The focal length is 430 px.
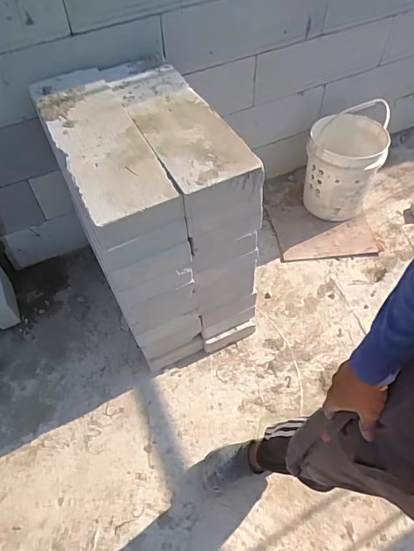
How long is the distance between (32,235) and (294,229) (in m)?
0.992

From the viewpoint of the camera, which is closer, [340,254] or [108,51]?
[108,51]

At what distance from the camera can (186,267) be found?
1064mm

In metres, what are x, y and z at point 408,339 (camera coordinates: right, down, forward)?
(0.235, 0.075, 0.500)

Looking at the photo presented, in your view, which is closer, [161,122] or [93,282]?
[161,122]

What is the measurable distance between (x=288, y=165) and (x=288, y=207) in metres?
0.212

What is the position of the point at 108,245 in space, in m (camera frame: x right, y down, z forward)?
(-0.207, -0.063, 0.902)

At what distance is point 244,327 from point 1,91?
0.980m

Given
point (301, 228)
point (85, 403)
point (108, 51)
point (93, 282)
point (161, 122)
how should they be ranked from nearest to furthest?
point (161, 122) < point (108, 51) < point (85, 403) < point (93, 282) < point (301, 228)

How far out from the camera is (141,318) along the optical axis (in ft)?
3.679

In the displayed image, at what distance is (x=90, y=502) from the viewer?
1192mm

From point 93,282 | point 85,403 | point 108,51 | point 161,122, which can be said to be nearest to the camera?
point 161,122

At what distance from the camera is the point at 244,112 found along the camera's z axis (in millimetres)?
1532

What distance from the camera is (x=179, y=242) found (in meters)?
0.986

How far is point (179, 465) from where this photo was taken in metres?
1.258

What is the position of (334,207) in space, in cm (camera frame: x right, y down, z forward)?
(50.2, -27.0, 168.9)

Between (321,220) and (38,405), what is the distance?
125.3cm

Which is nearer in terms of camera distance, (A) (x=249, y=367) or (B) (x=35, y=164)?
(B) (x=35, y=164)

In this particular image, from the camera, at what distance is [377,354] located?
52.0 cm

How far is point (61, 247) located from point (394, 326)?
1313mm

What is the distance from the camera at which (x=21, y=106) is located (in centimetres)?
111.4

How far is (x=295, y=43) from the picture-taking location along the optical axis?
138.3 cm

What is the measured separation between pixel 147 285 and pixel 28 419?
639mm
